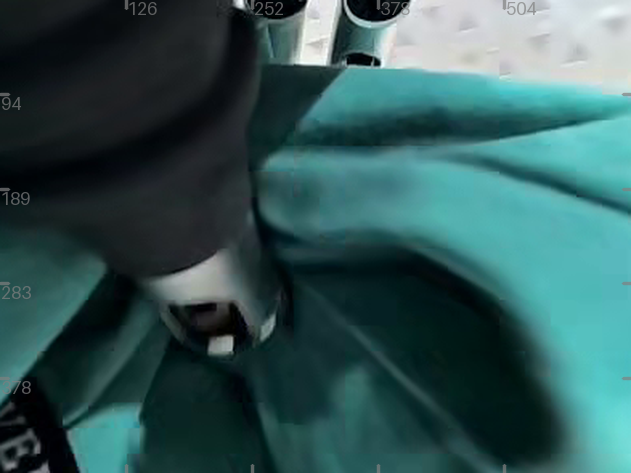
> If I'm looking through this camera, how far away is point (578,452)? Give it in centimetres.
8.0
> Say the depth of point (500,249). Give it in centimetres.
8.2
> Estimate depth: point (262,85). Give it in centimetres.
9.5
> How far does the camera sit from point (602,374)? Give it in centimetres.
8.7
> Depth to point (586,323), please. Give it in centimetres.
9.0
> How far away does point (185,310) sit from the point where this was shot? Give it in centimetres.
8.2
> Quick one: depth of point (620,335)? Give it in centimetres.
9.1
